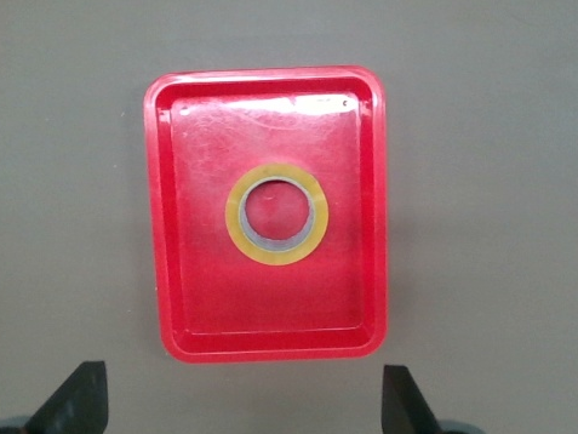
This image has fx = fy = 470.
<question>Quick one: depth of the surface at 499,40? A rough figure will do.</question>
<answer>~53 cm.</answer>
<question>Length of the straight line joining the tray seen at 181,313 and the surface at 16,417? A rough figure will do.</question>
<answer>~26 cm.</answer>
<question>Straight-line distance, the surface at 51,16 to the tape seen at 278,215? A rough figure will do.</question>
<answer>~34 cm.</answer>
